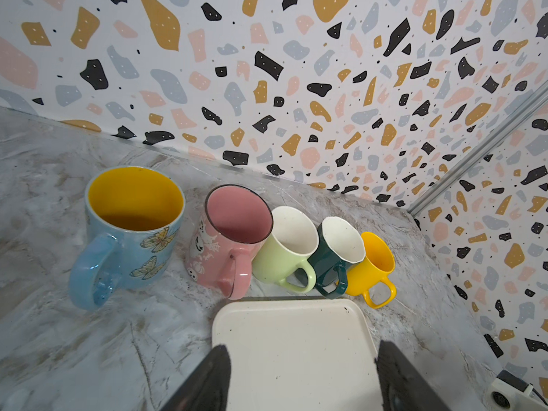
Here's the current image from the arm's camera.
Query: Would it be a mistake to describe the pink mug near 235,226 as being to the right of the yellow mug near 372,270 in this photo?
Result: yes
Query: Suppose the pink mug near 235,226 leans over sideways onto the yellow mug near 372,270. Which side of the pink mug near 235,226 should be propped, right or left, camera's view?
Result: right
